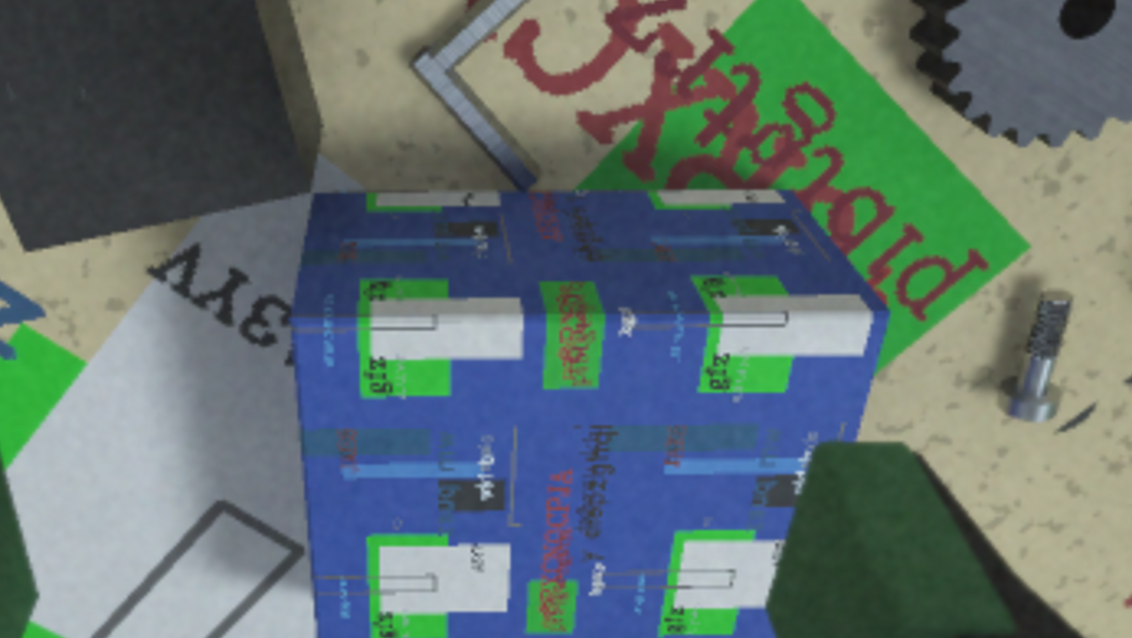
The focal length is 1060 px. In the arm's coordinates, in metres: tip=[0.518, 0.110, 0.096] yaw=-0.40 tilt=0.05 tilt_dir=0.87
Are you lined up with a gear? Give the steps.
Gear: at (1107, 24)
Spot straight below the gripper: (404, 146)
Error right in the image ≈ 0.112 m
Error up in the image ≈ 0.027 m
Image right, in the arm's axes = (cos(yaw), sin(yaw)) = (cos(-0.40), sin(-0.40)) = (0.921, -0.389)
Image up, in the arm's axes = (-sin(yaw), cos(yaw)) = (0.389, 0.921)
Move = error right × image right + error up × image up = 0.112 × (0.921, -0.389) + 0.027 × (0.389, 0.921) = (0.114, -0.019) m
Goal = tip + move = (0.518, 0.110) + (0.114, -0.019) = (0.632, 0.091) m
Length of the move = √(0.114² + (-0.019)²) = 0.116 m
Lined up (within 0.02 m)? 0.116 ≥ 0.02, so no
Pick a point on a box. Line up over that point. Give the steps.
Box: at (564, 466)
Spot straight below the gripper: (404, 146)
Error right in the image ≈ 0.026 m
Error up in the image ≈ -0.034 m
Image right, in the arm's axes = (cos(yaw), sin(yaw)) = (cos(-0.40), sin(-0.40)) = (0.921, -0.389)
Image up, in the arm's axes = (-sin(yaw), cos(yaw)) = (0.389, 0.921)
Move = error right × image right + error up × image up = 0.026 × (0.921, -0.389) + (-0.034) × (0.389, 0.921) = (0.011, -0.041) m
Goal = tip + move = (0.518, 0.110) + (0.011, -0.041) = (0.529, 0.069) m
Length of the move = √(0.011² + (-0.041)²) = 0.042 m
Lined up before the move (within 0.02 m)? 0.042 ≥ 0.02, so no
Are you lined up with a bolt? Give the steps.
Bolt: at (1038, 361)
Spot straight below the gripper: (404, 146)
Error right in the image ≈ 0.127 m
Error up in the image ≈ -0.039 m
Image right, in the arm's axes = (cos(yaw), sin(yaw)) = (cos(-0.40), sin(-0.40)) = (0.921, -0.389)
Image up, in the arm's axes = (-sin(yaw), cos(yaw)) = (0.389, 0.921)
Move = error right × image right + error up × image up = 0.127 × (0.921, -0.389) + (-0.039) × (0.389, 0.921) = (0.102, -0.085) m
Goal = tip + move = (0.518, 0.110) + (0.102, -0.085) = (0.620, 0.025) m
Length of the move = √(0.102² + (-0.085)²) = 0.133 m
Lined up (within 0.02 m)? 0.133 ≥ 0.02, so no
